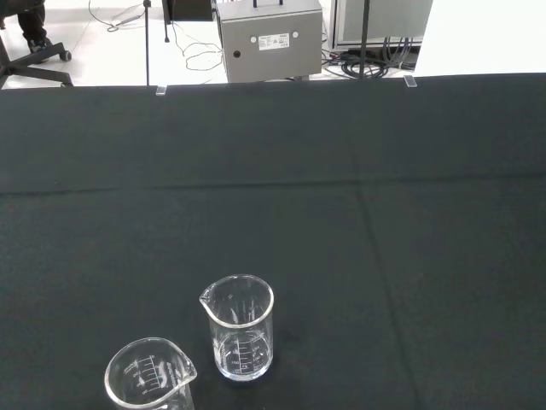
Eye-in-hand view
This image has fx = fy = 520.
The depth of pixel x=50, y=152 is 87.5 cm.
Of pixel x=503, y=285 and pixel x=402, y=16, the shallower in depth is pixel x=503, y=285.
Pixel x=165, y=301 appears at a camera distance of 63.2 cm.
Along the camera's viewing axis, pixel x=40, y=361 is 57.1 cm out.
A straight line from pixel x=165, y=301 to pixel x=503, y=285 would be 41.4 cm long.
Pixel x=358, y=307 appears at a camera distance of 62.1 cm.
A straight line from pixel x=50, y=152 to pixel x=40, y=361 would be 41.6 cm long.
The distance from the camera to pixel x=56, y=340 is 59.1 cm.
